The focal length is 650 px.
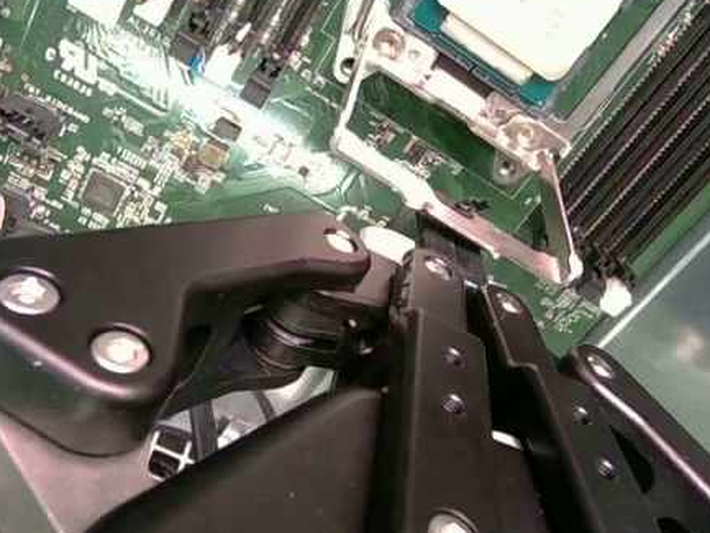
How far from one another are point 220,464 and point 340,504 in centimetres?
1.3

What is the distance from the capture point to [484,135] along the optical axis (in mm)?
186

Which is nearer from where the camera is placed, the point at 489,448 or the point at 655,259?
the point at 489,448

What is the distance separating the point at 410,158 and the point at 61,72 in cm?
10.3

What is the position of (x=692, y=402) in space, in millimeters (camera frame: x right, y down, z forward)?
(93, 38, 174)

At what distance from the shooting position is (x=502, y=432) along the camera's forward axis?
101 millimetres

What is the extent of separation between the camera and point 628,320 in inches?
8.42

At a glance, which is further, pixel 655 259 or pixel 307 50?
pixel 655 259

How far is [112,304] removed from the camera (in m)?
0.07

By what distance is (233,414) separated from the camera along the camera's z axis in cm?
26.6

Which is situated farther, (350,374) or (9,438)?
(350,374)

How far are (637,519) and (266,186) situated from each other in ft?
0.49

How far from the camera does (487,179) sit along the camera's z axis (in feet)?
0.65

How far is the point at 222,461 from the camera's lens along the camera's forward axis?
0.225 feet

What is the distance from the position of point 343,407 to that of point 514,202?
0.13 meters

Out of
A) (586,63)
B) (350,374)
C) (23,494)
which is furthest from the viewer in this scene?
(586,63)

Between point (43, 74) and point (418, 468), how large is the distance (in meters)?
0.17

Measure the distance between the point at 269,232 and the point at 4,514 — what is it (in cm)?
5.4

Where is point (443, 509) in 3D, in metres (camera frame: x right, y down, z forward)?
(0.009, 0.025, 0.065)

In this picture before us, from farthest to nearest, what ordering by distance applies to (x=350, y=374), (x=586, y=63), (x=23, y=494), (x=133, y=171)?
1. (x=133, y=171)
2. (x=586, y=63)
3. (x=350, y=374)
4. (x=23, y=494)

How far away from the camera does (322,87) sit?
186 millimetres

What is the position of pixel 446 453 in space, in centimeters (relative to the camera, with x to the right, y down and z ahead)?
(1.0, 2.1, 7.3)

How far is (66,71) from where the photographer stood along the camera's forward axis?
186mm
